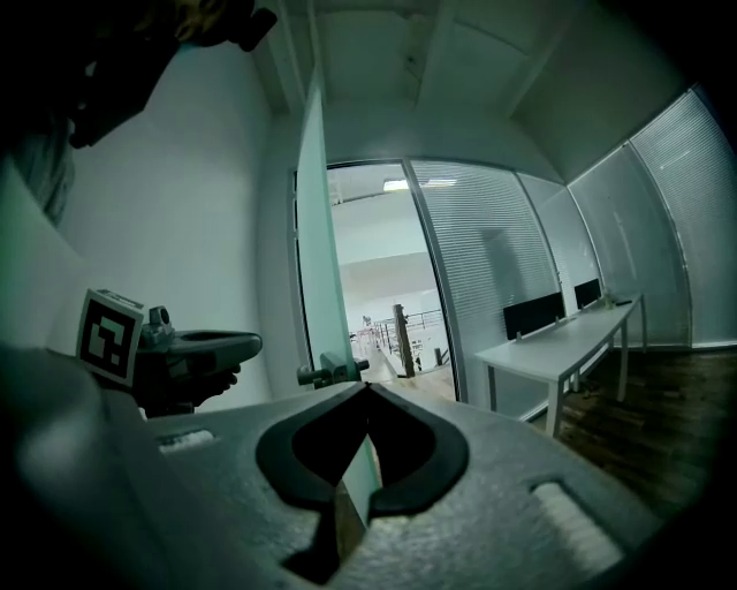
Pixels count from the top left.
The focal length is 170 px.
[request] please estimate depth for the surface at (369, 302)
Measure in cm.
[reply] 315.9 centimeters
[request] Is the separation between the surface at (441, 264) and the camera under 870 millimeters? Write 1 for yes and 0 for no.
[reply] 0
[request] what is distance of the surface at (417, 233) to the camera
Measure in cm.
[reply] 298.8 centimeters
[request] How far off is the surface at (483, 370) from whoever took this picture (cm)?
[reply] 98.8 centimeters
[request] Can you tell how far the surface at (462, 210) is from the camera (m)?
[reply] 1.179 meters
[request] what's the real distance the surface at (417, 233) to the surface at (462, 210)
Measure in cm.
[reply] 187.3 centimeters
